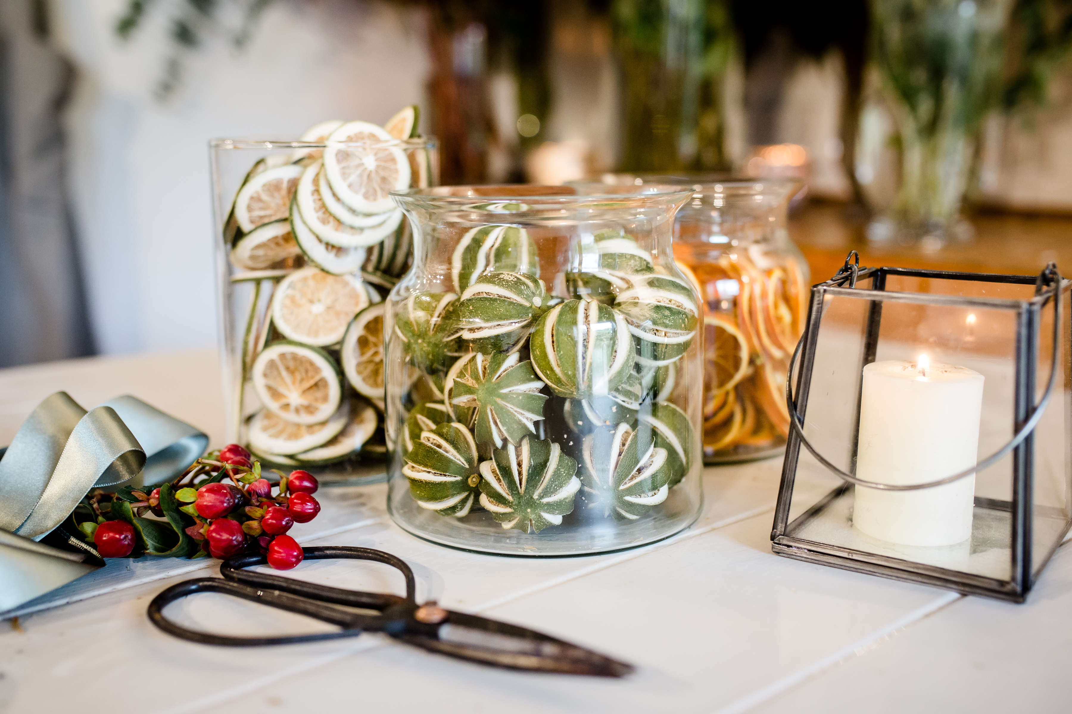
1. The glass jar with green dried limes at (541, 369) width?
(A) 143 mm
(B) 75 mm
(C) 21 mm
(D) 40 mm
A
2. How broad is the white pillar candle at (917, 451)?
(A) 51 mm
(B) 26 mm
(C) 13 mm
A
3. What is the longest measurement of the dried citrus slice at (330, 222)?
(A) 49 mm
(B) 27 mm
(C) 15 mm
A
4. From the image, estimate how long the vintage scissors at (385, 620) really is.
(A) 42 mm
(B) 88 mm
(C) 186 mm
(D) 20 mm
C
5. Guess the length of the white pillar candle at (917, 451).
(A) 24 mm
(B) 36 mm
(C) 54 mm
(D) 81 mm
D
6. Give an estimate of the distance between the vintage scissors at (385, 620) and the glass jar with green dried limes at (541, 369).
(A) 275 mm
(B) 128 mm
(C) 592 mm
B
